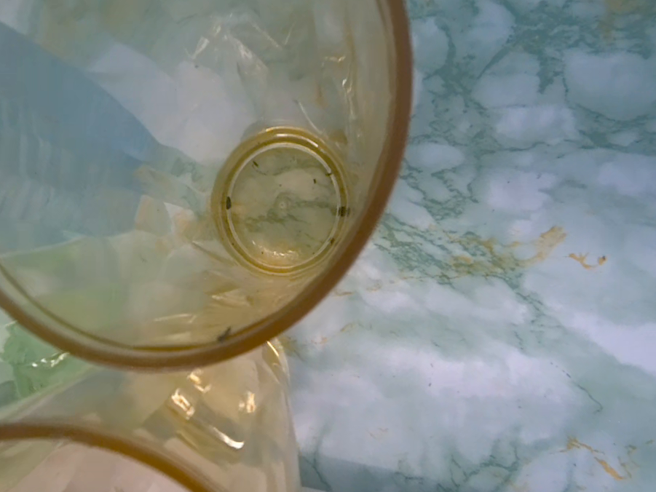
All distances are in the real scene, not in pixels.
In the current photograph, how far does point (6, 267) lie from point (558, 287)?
7.74 inches

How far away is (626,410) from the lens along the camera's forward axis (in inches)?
8.04

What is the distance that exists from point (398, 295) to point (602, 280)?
0.262 ft

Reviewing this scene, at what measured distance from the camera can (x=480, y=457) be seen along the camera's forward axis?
0.678 feet

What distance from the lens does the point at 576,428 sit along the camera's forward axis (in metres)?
0.205

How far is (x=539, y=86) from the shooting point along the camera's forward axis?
0.698ft

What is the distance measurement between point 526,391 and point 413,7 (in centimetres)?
15.6

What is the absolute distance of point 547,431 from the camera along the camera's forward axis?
8.10 inches

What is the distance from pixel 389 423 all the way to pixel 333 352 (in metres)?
0.038

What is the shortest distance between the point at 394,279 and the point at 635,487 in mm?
125

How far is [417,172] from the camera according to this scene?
0.215 meters

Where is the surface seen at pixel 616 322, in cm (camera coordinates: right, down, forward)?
(11.5, 3.0, 20.6)

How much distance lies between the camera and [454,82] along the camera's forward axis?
0.215 metres

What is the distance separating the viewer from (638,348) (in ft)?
0.673

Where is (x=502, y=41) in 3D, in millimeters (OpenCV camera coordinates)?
(69, -75, 215)

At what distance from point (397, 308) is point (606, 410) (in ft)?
0.303

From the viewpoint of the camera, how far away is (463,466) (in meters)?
0.207

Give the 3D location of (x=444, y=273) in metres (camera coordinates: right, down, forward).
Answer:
(0.049, 0.012, 0.212)
